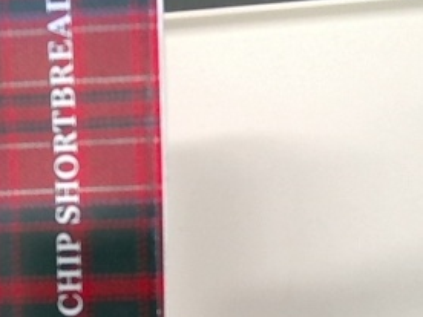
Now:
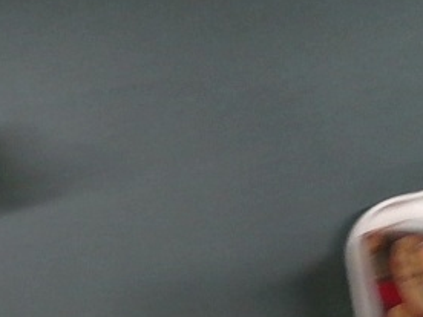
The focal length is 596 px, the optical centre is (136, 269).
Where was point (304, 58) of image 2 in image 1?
out of view
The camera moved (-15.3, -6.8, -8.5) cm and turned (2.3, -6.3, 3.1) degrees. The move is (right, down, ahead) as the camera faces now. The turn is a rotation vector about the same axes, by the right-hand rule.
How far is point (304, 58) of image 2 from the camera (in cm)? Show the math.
Match in image 1: out of view, so can't triangulate
Depth by eye ≈ 37.9 cm
